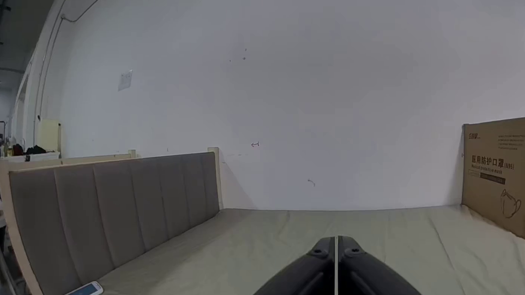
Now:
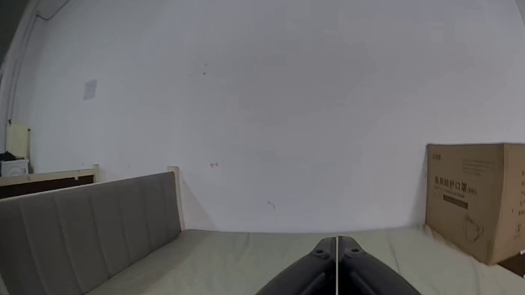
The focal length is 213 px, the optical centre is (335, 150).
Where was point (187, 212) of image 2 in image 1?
[226, 192]
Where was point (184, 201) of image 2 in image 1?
[223, 181]
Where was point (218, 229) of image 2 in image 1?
[257, 208]
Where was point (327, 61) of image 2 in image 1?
[364, 43]
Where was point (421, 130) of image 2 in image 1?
[457, 110]
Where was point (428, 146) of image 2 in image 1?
[464, 126]
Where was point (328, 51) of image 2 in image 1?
[365, 34]
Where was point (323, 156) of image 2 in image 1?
[363, 134]
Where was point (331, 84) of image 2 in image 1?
[369, 65]
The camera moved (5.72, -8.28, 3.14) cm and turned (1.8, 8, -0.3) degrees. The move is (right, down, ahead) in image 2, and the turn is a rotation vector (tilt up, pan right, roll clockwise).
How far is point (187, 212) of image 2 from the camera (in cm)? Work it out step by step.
Match in image 1: (226, 192)
Lens distortion: too large to triangulate
Estimated depth ~ 107.4 cm
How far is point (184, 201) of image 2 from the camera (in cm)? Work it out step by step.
Match in image 1: (223, 181)
Lens distortion: too large to triangulate
Estimated depth ~ 107.2 cm
